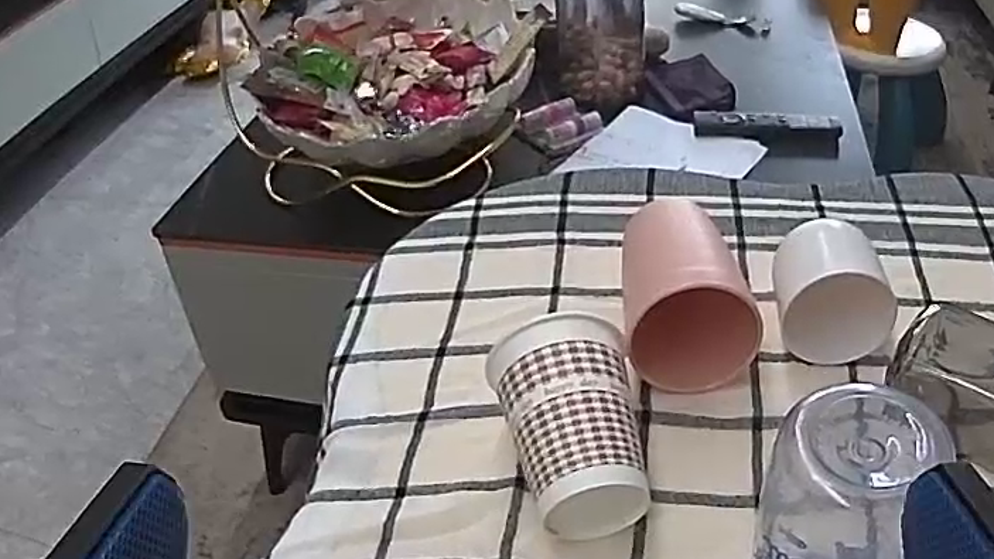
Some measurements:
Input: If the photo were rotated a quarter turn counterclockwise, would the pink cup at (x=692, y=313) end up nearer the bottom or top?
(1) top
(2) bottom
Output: 1
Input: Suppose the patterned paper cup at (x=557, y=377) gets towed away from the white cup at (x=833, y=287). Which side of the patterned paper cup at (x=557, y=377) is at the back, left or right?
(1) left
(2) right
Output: 2
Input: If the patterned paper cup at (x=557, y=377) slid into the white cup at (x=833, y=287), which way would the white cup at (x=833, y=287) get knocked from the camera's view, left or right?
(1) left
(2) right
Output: 2
